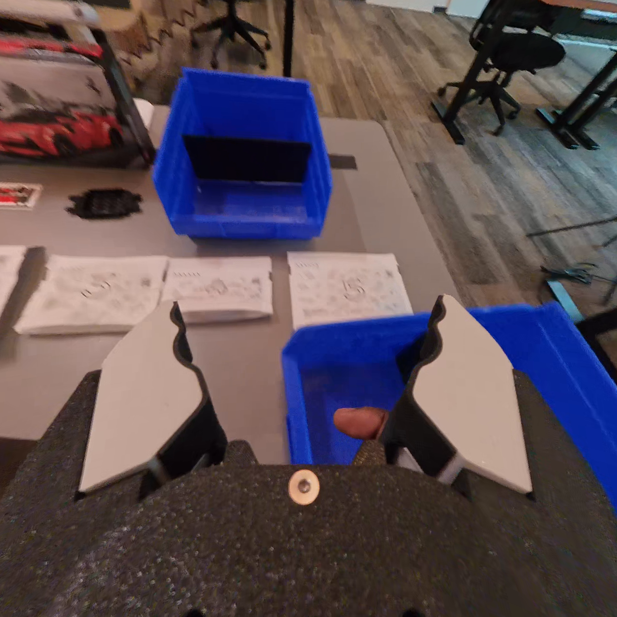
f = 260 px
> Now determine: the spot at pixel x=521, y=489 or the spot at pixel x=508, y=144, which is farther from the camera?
The spot at pixel x=508, y=144
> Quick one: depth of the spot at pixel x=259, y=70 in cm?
211.9 cm
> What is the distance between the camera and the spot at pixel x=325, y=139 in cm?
55.5 cm
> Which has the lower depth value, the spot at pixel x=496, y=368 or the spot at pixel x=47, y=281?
The spot at pixel x=496, y=368
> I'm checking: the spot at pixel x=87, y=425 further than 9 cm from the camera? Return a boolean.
False
